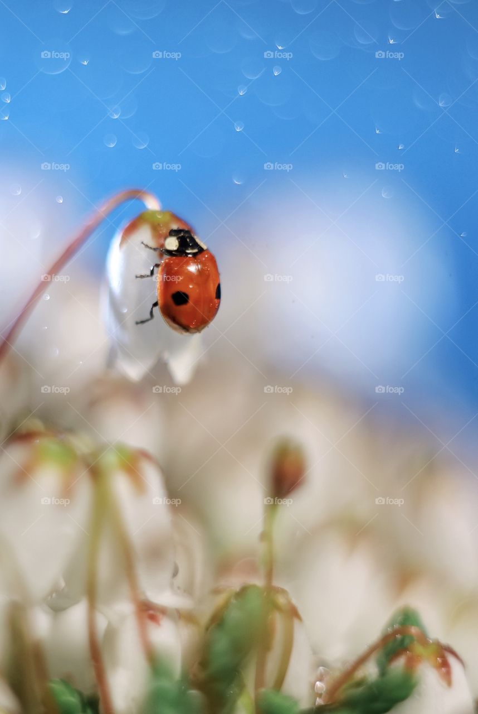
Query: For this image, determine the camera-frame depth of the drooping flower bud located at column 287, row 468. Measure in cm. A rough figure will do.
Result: 6
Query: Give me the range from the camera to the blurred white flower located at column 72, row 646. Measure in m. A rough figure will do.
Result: 0.06
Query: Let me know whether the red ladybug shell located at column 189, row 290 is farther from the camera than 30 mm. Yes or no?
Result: Yes
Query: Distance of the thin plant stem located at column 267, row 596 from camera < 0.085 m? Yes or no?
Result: Yes
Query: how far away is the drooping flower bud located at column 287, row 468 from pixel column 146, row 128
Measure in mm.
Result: 21
